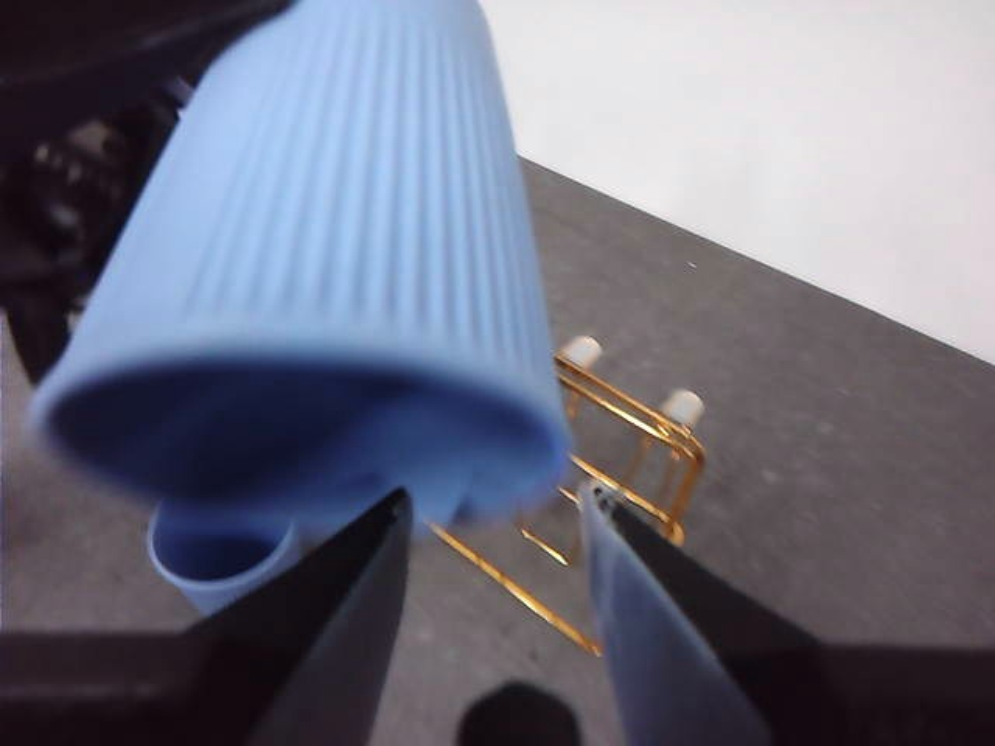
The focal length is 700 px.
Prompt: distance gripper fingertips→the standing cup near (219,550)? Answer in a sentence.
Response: The standing cup near (219,550) lies roughly 40 cm from the fingertips.

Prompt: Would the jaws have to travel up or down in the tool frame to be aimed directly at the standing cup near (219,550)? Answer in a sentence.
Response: In the gripper's own frame, pointing straight at the standing cup near (219,550) requires the gripper to move down.

